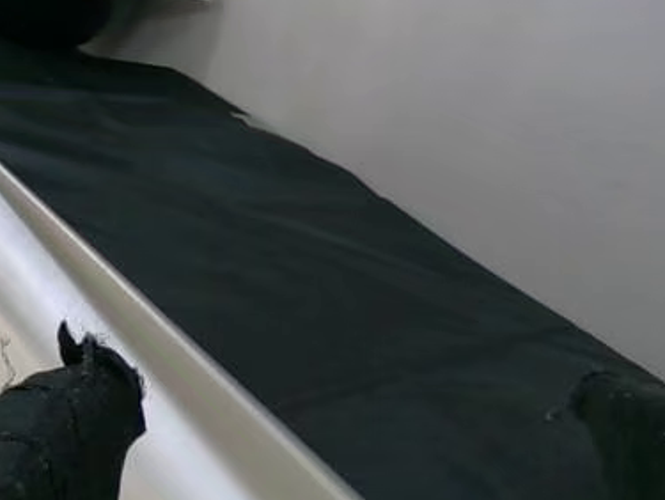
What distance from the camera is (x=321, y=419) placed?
0.990 ft

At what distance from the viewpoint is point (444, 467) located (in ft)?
0.982

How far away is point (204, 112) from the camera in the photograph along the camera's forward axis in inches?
28.56

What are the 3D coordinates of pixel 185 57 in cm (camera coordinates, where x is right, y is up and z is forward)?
(-16.6, 21.8, 84.3)

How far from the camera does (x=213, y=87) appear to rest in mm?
816

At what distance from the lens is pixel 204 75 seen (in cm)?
82.5

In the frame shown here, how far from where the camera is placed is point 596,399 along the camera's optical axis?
3.80 inches

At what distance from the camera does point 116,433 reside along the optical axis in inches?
3.54

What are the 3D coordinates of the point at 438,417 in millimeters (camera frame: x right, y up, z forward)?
(50, -78, 334)

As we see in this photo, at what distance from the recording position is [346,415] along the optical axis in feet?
1.023

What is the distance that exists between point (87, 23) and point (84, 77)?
0.368ft

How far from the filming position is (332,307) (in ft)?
1.324

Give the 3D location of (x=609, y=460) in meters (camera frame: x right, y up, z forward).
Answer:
(0.036, -0.027, 0.093)

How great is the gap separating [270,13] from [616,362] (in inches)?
19.44

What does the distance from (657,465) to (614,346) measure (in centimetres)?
46.3
